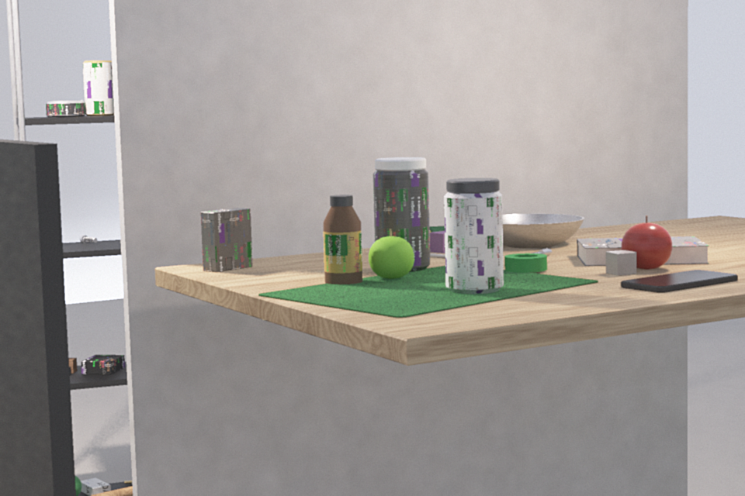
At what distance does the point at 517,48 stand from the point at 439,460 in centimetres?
73.7

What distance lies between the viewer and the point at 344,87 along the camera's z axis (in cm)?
222.0

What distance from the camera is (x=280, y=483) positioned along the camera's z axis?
7.306 feet

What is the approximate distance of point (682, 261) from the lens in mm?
1870

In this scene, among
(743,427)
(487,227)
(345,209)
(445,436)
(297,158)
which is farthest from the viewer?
(743,427)

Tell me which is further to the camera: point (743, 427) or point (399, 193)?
point (743, 427)

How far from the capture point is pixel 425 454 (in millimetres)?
2364

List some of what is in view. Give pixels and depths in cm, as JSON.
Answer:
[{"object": "jar", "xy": [473, 235], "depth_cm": 162.5}]

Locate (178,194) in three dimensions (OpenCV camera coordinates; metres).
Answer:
(-0.300, -0.082, 2.093)

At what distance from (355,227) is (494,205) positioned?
205mm

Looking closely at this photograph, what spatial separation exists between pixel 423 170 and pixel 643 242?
0.310m

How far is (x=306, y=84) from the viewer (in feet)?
7.171

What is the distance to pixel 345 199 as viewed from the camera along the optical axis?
1744 mm

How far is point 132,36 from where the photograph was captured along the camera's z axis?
6.675ft

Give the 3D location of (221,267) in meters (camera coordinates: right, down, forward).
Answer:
(-0.213, 0.028, 1.916)

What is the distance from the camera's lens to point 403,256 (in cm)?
176.0

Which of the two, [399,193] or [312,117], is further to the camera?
[312,117]

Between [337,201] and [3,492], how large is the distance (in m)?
0.592
